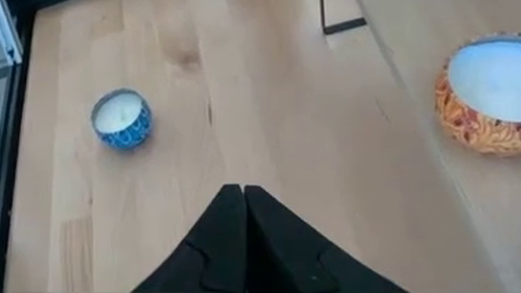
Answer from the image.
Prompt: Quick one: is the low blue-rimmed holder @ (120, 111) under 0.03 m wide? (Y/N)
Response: N.

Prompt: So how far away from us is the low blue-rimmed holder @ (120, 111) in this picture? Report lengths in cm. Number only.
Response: 47.5

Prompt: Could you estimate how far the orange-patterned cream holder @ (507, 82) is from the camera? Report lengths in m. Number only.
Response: 0.221

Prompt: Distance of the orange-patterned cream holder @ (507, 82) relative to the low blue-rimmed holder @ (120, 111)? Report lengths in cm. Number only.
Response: 34.8

